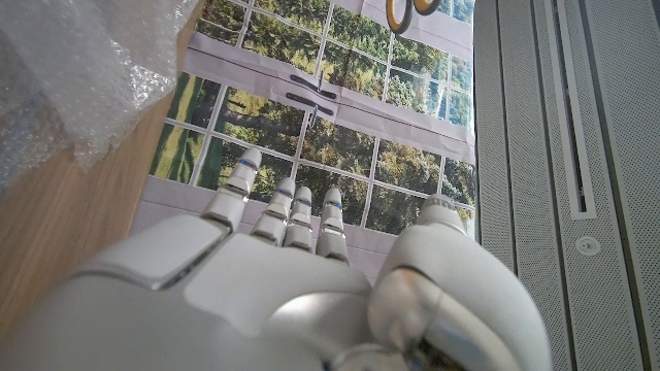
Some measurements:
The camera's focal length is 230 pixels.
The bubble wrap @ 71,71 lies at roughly 192 mm from the camera.
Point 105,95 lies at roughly 225 mm from the camera.
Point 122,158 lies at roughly 361 mm from the camera.
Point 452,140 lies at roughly 656 mm from the camera.
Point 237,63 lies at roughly 549 mm from the camera.
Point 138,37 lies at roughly 251 mm from the camera.
